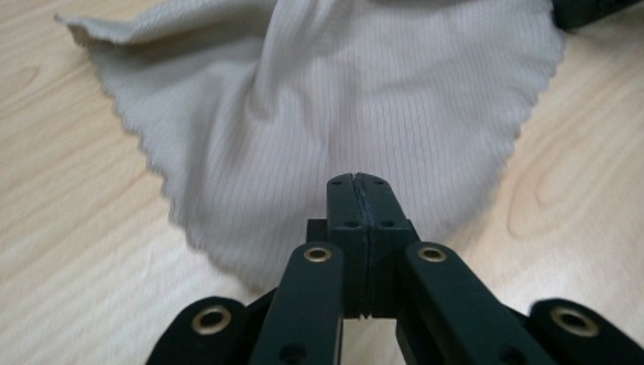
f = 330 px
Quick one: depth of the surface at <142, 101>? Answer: Roughly 16.6 centimeters.
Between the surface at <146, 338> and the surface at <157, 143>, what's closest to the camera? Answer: The surface at <146, 338> sits closer.
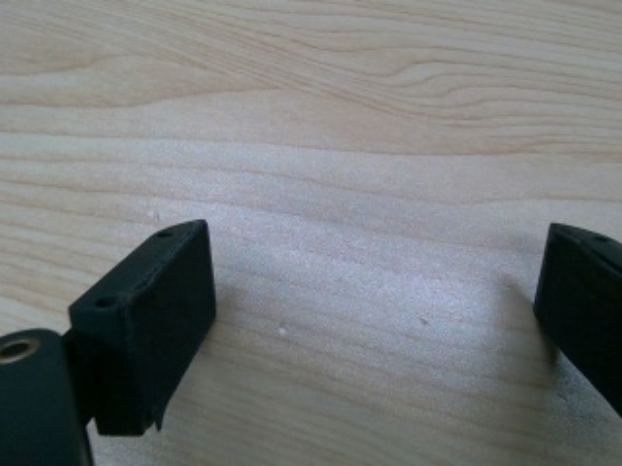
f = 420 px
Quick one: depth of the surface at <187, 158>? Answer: Roughly 12.4 centimeters.
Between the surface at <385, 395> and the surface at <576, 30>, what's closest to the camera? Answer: The surface at <385, 395> sits closer.
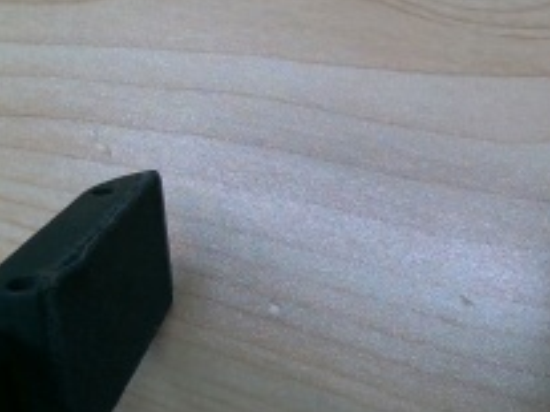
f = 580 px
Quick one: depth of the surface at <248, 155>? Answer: Roughly 11.5 centimeters.
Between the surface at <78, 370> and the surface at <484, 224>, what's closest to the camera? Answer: The surface at <78, 370> sits closer.
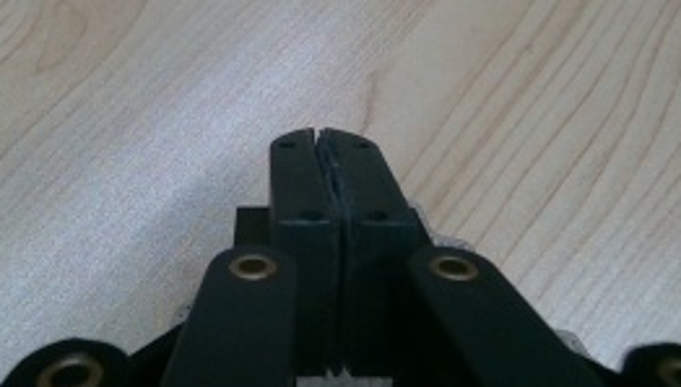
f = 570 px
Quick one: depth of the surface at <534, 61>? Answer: Roughly 15.3 centimeters.
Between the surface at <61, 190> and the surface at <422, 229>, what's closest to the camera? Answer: The surface at <422, 229> sits closer.
